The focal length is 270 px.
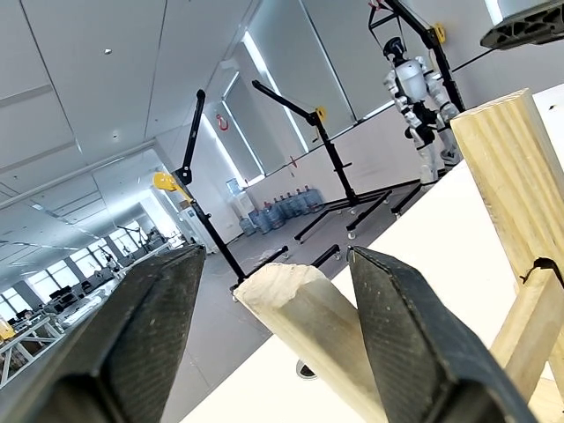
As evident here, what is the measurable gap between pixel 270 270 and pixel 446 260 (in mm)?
431

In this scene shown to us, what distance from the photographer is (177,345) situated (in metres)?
0.076

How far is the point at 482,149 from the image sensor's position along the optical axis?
0.162m

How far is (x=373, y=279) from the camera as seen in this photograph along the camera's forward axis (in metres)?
0.081

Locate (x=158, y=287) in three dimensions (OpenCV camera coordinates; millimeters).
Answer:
(-30, 14, 66)

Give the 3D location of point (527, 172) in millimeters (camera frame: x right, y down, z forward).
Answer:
(138, -33, 150)

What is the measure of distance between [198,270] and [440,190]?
739 millimetres

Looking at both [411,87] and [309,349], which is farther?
[411,87]

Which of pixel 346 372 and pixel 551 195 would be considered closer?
pixel 346 372

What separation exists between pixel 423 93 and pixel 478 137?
6.930 ft

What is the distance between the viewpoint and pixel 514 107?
144mm

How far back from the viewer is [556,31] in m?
0.205

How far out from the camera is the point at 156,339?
0.064m

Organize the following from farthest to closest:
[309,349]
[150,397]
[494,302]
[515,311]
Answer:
[494,302], [515,311], [309,349], [150,397]

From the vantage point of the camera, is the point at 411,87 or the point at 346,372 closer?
the point at 346,372

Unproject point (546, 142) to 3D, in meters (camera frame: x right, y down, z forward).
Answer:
(0.144, -0.049, 0.144)

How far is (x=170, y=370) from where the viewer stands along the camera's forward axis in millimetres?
72

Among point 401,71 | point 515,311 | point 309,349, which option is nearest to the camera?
point 309,349

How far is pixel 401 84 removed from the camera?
1.818 meters

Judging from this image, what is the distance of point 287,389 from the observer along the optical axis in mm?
361

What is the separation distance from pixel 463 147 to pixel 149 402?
0.204 metres

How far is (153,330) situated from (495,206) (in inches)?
7.79

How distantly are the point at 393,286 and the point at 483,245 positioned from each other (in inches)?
17.82
